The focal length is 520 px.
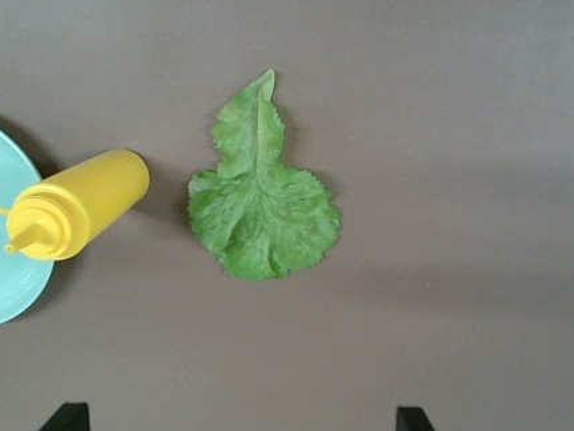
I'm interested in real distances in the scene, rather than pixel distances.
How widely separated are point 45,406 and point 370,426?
32.0 cm

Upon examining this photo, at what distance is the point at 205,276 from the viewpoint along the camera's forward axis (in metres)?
0.460

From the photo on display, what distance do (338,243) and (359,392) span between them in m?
0.148

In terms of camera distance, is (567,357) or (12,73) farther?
(567,357)

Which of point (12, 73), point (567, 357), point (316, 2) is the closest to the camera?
point (316, 2)

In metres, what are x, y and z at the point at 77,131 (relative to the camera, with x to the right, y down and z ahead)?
(-0.173, -0.069, 0.430)

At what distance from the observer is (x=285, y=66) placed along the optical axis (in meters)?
0.408

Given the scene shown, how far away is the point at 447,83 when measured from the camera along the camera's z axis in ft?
1.327

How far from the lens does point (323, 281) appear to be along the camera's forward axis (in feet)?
1.494

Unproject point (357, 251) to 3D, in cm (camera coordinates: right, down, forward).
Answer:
(6.0, 3.1, 44.6)

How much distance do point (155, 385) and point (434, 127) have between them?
344 mm

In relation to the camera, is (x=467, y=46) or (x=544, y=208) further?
(x=544, y=208)

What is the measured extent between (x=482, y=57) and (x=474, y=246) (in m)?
0.152

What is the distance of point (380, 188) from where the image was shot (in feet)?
1.410

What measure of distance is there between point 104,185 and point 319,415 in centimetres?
29.7

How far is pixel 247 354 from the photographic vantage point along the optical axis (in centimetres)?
47.9

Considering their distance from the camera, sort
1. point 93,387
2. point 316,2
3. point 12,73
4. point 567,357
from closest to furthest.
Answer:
point 316,2
point 12,73
point 567,357
point 93,387

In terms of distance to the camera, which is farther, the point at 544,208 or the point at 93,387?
the point at 93,387

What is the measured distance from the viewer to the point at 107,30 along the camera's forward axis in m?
0.407

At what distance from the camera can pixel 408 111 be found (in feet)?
1.351

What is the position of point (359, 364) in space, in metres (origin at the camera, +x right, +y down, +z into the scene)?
(0.067, 0.136, 0.475)

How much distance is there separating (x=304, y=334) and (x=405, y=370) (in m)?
0.099

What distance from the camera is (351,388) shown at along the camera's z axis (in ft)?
1.584
